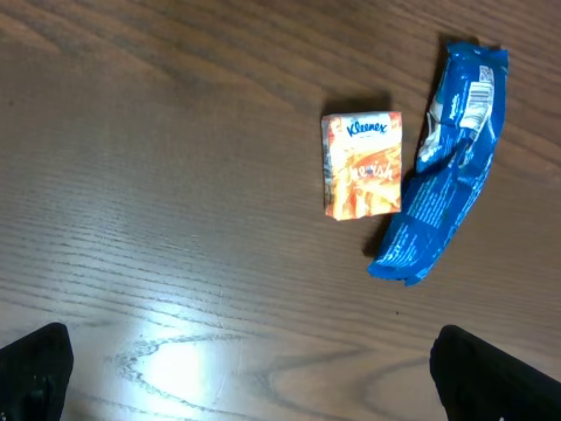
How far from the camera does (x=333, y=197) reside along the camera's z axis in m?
0.276

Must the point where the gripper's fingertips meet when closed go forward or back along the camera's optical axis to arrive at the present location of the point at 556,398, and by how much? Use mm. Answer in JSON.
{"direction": "back", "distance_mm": 30}

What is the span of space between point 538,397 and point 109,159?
0.252 meters

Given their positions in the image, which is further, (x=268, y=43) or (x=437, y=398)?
(x=437, y=398)

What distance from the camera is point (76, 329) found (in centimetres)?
26.9

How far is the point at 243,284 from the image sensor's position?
298mm

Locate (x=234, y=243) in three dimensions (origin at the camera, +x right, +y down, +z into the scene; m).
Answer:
(-0.036, 0.025, 0.289)

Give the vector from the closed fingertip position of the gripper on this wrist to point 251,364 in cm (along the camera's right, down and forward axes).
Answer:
(-1.5, 9.5, 22.2)

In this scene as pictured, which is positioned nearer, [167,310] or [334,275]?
[167,310]

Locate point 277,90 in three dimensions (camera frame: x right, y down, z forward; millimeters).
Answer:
(-3, -86, 272)

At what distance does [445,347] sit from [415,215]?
213 millimetres

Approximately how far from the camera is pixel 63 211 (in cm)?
24.9

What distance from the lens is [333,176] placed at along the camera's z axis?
27.1 cm

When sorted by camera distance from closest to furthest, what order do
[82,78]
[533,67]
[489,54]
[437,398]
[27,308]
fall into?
[82,78], [27,308], [489,54], [533,67], [437,398]

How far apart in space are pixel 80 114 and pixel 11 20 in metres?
0.066

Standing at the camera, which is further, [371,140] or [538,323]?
[538,323]

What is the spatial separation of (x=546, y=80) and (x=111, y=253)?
37.7 centimetres

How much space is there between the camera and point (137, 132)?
25.2cm

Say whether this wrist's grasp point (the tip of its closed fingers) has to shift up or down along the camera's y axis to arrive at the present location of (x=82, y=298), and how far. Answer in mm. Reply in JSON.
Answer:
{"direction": "down", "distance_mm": 31}

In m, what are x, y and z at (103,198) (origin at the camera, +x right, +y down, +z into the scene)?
(-0.123, -0.009, 0.255)

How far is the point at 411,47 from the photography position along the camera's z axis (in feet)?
0.964

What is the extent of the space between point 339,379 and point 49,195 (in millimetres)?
283

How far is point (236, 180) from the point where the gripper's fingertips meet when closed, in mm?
193

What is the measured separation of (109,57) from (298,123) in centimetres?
13.6

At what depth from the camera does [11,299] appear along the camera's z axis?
251mm

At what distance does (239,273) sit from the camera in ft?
0.968

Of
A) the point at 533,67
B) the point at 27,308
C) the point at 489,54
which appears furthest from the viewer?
the point at 533,67
